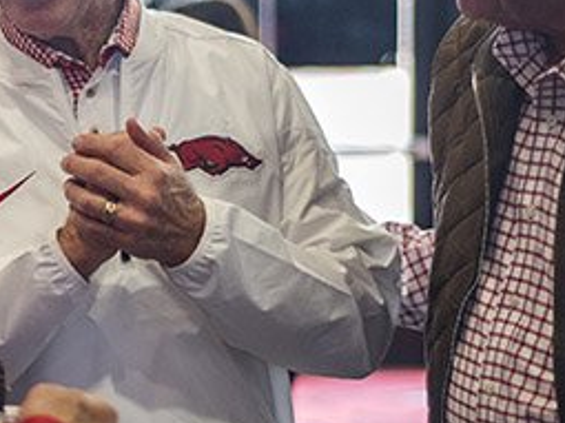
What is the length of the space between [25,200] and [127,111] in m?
0.20

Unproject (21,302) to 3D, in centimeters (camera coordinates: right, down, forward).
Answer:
(-33, 11, 220)

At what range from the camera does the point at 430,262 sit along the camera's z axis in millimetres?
2655

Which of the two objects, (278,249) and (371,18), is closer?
(278,249)

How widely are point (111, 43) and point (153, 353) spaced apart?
0.44 meters

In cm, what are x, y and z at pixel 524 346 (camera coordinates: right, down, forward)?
(31, 17, 232)

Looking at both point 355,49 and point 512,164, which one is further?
point 355,49

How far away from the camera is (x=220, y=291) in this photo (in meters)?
2.24

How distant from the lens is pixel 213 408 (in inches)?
92.1

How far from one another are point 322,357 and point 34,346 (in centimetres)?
40

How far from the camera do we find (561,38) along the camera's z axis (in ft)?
7.92

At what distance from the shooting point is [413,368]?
9430mm

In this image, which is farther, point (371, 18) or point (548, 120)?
point (371, 18)

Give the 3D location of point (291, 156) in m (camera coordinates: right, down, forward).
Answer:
(0.01, -0.08, 2.51)

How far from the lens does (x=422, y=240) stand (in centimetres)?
278

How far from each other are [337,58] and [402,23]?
402 millimetres

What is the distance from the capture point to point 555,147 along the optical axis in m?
2.38

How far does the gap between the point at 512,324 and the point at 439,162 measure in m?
0.35

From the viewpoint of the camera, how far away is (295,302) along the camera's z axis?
230cm

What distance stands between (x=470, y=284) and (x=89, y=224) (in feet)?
1.79

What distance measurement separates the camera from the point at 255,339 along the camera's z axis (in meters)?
2.32
